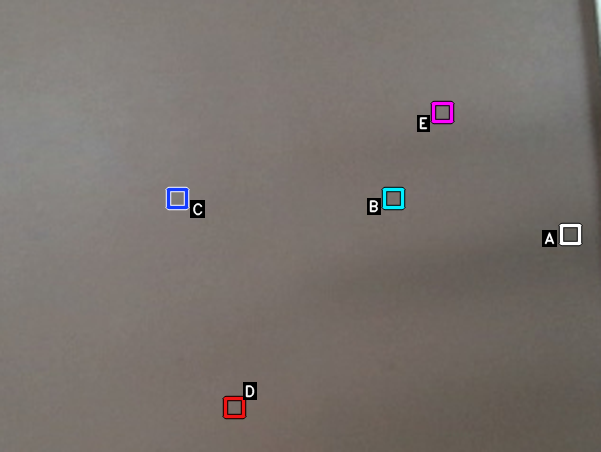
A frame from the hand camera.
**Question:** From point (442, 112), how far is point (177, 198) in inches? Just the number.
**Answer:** 7.8

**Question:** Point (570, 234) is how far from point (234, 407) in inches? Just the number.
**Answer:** 10.9

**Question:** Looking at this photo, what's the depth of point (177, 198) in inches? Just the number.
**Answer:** 20.8

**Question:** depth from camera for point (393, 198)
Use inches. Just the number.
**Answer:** 21.0

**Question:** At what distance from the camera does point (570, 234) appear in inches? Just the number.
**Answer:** 21.4

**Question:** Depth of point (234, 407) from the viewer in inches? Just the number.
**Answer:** 21.5

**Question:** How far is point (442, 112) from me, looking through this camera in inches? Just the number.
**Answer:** 20.8

